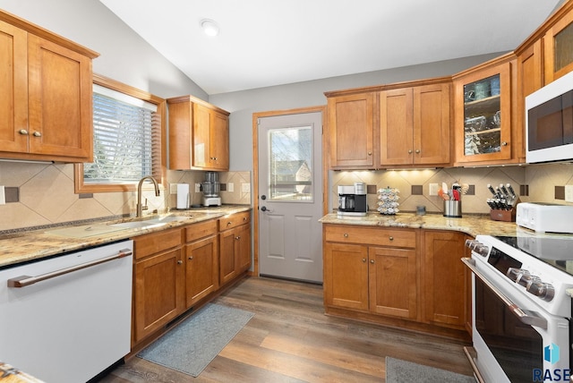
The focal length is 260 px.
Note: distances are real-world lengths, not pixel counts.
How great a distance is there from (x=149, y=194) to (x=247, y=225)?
4.17 ft

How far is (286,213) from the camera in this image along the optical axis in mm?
3410

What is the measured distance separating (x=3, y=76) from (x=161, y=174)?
5.13 feet

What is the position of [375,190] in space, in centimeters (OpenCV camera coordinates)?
(102, -2, 295)

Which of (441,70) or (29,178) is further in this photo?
(441,70)

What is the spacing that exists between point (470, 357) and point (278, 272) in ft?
7.09

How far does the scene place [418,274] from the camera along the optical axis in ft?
7.23

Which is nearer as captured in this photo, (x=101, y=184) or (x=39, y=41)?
(x=39, y=41)

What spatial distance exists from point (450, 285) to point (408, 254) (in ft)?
1.26

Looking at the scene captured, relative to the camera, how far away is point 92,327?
61.9 inches

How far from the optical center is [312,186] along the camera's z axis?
3291 millimetres

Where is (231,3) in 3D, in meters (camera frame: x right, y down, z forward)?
(-0.47, -1.62, 2.23)

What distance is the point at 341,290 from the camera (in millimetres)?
2451

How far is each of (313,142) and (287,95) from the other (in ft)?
2.42

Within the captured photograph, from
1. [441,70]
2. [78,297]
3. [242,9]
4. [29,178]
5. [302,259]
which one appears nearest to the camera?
[78,297]

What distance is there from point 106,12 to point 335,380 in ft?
11.7

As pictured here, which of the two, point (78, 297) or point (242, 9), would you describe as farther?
point (242, 9)

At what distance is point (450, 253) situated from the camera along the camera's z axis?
6.91 feet

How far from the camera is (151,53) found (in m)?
2.83

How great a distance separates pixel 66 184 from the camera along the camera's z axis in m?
2.06

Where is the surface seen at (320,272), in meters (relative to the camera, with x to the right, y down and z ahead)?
(0.43, 1.02, 3.25)

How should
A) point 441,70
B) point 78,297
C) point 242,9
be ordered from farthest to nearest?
point 441,70, point 242,9, point 78,297

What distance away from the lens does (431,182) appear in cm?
275
